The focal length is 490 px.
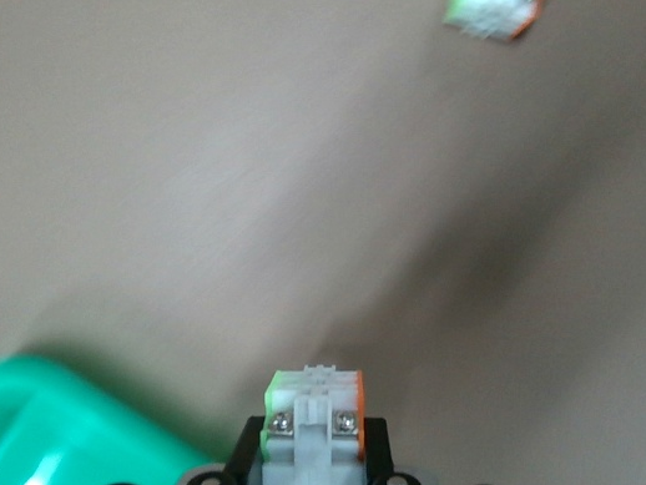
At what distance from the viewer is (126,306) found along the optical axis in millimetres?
224

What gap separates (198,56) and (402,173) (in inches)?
3.96

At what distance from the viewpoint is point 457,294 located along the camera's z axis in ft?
0.715

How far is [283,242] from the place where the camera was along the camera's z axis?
0.718ft

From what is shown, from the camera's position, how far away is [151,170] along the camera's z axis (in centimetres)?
21.7

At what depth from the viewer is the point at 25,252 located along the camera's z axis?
0.223 m

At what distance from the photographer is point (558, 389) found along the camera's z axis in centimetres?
22.2

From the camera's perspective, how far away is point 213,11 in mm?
209

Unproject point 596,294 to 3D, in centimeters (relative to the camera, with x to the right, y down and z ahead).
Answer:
(12.7, 2.4, 21.7)

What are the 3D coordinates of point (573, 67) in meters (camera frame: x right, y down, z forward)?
(0.109, -0.076, 0.207)

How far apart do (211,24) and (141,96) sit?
0.043m

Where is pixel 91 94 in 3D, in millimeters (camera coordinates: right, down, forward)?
(-99, -64, 215)

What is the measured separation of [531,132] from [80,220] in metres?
0.204

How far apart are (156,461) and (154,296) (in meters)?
0.072

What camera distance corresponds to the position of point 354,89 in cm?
21.1

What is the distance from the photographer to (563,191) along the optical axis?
0.212 metres

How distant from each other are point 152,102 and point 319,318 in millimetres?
120

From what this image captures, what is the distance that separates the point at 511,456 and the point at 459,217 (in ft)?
0.396
